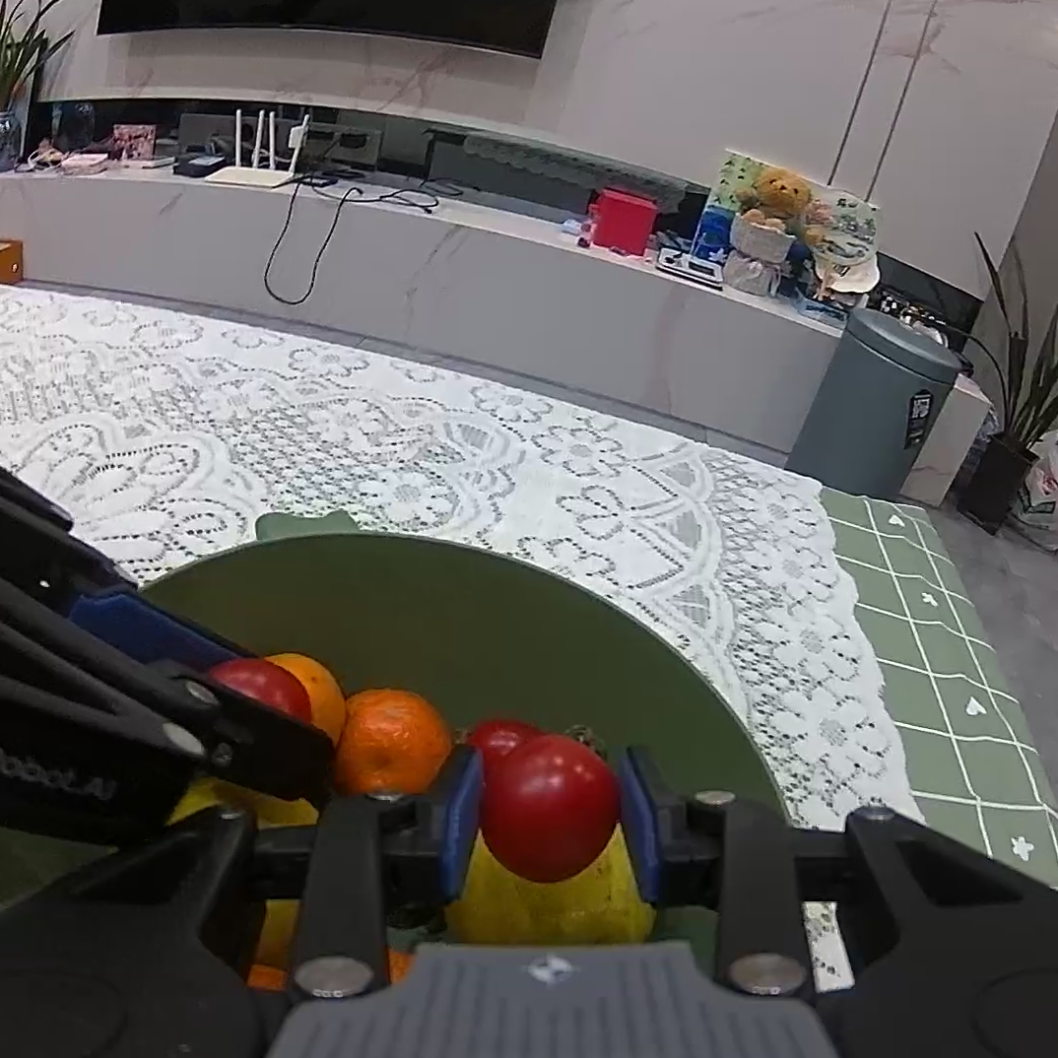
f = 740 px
To spot the grey bin at pixel (x=889, y=380) near the beginning of an edge-to-edge sweep of the photo, should the sweep begin at the left or right edge?

right

The grey bin at pixel (x=889, y=380) sits toward which compass direction, west or east, if this photo was taken with the camera level and looking north?

east

